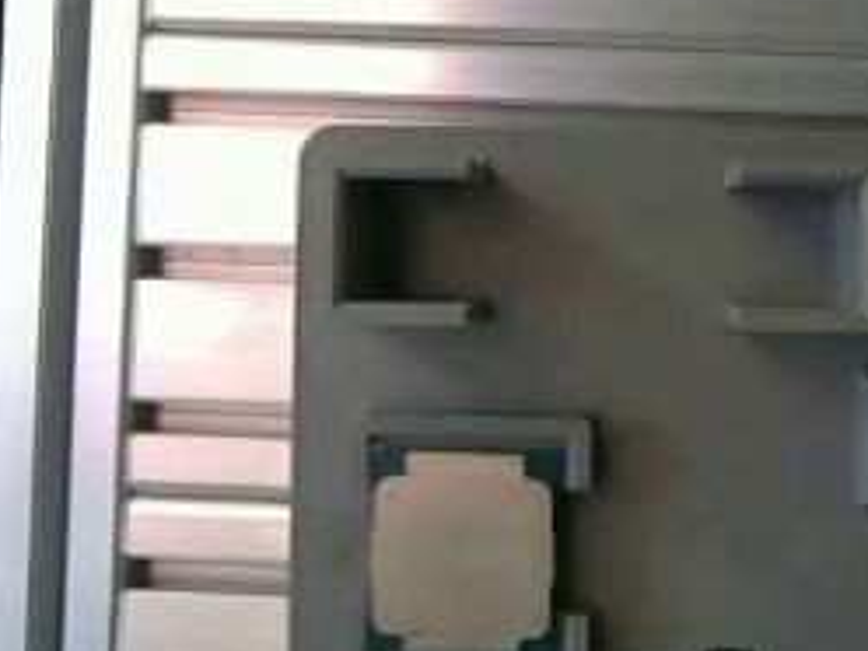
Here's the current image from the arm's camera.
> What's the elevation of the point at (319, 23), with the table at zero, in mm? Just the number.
0
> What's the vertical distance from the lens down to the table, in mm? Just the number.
358
